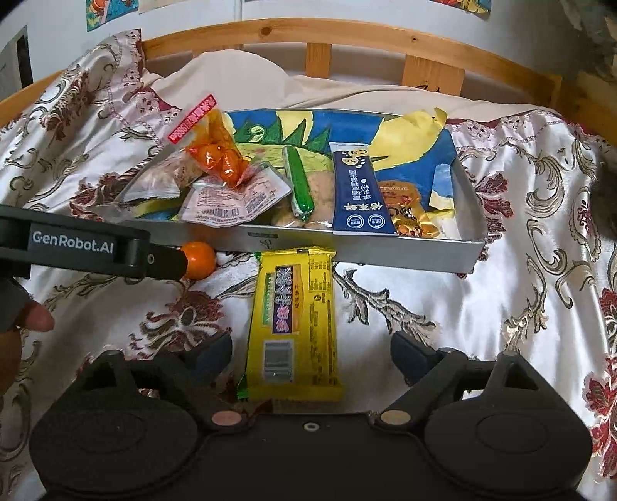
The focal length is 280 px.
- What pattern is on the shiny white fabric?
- Flowers and curling scrolls
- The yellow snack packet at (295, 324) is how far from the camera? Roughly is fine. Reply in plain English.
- About 7 in.
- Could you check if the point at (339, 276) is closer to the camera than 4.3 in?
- no
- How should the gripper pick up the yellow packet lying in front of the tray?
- Close the jaws gently on its two long sides so the wrapper and contents aren't crushed.
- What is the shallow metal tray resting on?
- A shiny patterned bedspread
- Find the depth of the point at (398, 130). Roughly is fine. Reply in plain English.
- Somewhere near 14 in.
